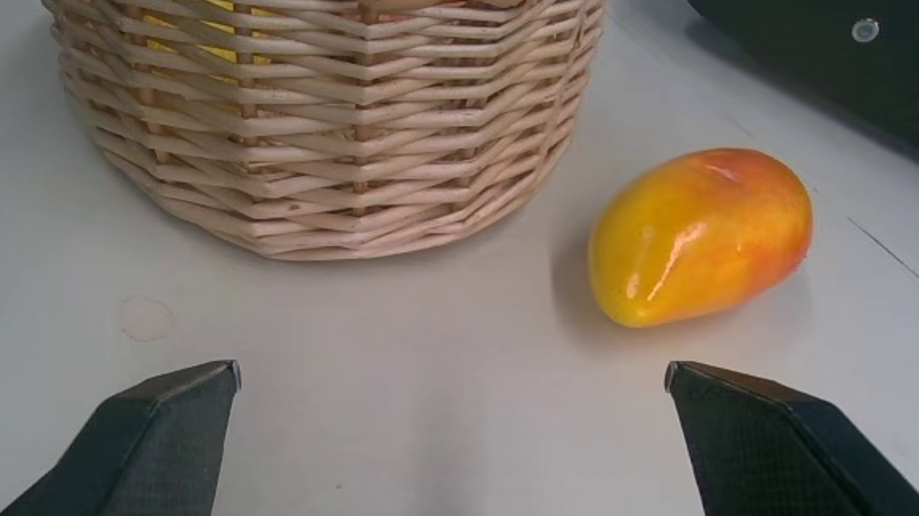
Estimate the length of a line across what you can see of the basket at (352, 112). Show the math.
Actual size ≈ 17.2 cm
Edge pixels: (82, 112), (579, 112)
Size in the image = 579 − 82 = 497 px
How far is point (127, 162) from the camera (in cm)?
20.5
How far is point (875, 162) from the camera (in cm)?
35.7
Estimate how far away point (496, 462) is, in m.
0.188
